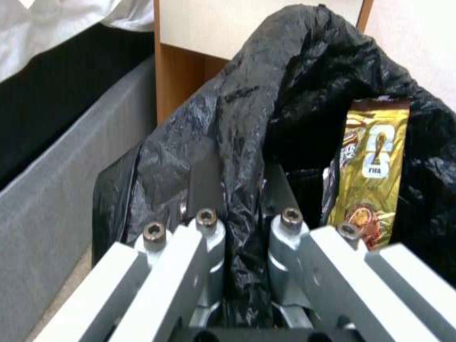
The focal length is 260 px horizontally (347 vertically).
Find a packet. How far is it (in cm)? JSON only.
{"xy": [376, 125], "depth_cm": 18.4}
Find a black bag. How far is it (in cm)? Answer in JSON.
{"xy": [344, 66], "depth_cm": 16.7}
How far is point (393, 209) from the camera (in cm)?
19.7
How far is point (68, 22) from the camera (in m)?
0.363
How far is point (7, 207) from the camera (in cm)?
36.9
